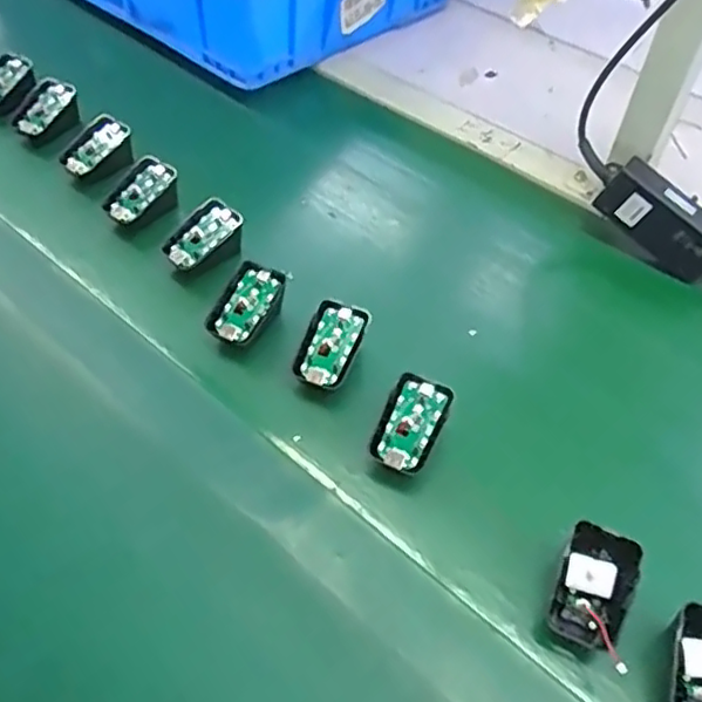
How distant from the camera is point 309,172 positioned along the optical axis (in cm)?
90.5

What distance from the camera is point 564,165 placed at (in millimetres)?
732

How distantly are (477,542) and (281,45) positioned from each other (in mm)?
590

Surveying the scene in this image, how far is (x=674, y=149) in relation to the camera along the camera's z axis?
29.62 inches

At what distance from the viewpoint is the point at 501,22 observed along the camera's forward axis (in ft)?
3.090

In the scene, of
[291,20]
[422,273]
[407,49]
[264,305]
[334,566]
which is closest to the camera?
[334,566]

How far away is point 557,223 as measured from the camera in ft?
2.386

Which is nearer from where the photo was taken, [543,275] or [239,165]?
[543,275]

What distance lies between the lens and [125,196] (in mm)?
646

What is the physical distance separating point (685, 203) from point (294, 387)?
37.4 cm

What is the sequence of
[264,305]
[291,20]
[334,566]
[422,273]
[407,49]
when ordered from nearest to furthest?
[334,566] < [264,305] < [422,273] < [291,20] < [407,49]

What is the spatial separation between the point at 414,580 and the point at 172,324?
0.291m

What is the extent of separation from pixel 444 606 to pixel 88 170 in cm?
52.7

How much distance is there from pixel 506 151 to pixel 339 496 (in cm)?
44.7

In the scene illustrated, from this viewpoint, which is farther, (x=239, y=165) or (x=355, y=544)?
(x=239, y=165)

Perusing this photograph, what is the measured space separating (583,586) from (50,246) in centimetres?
54.8

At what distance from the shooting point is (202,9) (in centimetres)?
76.6

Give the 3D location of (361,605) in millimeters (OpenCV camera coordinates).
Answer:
(7, 158, 436)

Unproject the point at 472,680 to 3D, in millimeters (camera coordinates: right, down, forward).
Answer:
(71, 193, 412)

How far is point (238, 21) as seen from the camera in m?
0.752

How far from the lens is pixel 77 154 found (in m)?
0.681

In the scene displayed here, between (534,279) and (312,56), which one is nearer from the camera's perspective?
(534,279)

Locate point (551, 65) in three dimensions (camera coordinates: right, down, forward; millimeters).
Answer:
(261, -372, 902)
